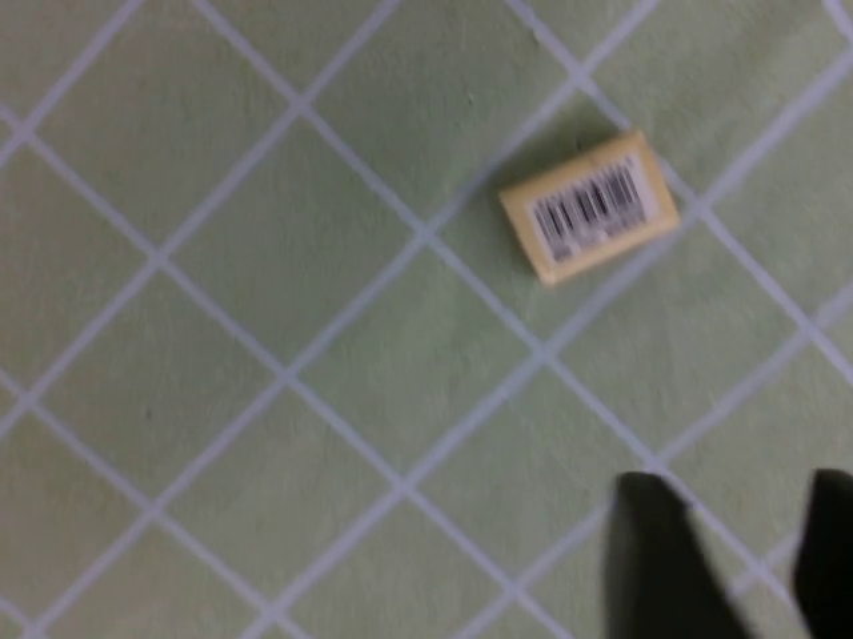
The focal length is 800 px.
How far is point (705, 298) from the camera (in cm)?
20.6
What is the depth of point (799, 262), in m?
0.20
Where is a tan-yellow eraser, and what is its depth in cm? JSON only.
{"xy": [600, 205], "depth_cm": 18.6}
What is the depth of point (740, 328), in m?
0.21
